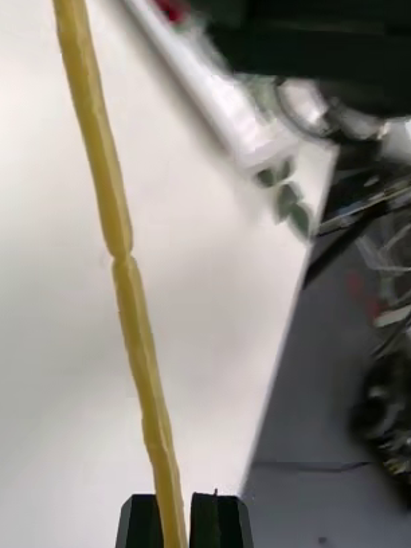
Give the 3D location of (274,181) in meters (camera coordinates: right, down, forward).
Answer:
(0.110, -0.147, 0.839)

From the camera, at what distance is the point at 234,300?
64.3 cm

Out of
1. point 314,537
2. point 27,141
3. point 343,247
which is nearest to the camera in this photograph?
point 27,141

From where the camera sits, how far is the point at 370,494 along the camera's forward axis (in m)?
2.252

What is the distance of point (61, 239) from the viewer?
1.527 feet

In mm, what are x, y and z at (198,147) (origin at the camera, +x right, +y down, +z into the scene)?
(-10, -174, 712)

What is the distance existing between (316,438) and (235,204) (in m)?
1.602

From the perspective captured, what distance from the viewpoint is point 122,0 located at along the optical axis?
0.706 metres

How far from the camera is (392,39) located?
0.550 ft

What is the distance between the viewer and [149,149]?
0.622 metres

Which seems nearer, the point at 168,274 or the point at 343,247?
the point at 168,274

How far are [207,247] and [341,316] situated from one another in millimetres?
2185

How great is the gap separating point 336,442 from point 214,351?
1.814 m

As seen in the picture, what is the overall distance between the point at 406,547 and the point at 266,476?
0.974 m

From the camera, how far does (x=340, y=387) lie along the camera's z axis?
240.3 cm

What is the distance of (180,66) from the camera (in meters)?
0.701

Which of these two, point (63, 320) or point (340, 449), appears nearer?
point (63, 320)

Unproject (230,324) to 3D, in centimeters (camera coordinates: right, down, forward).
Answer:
(2.9, 5.8, 61.9)

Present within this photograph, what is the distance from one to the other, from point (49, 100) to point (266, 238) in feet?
1.211

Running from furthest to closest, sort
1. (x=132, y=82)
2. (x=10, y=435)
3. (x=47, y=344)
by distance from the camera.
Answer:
(x=132, y=82) → (x=47, y=344) → (x=10, y=435)

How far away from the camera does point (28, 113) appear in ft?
1.611

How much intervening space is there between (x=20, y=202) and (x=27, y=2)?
10.21 inches

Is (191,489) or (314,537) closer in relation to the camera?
(191,489)
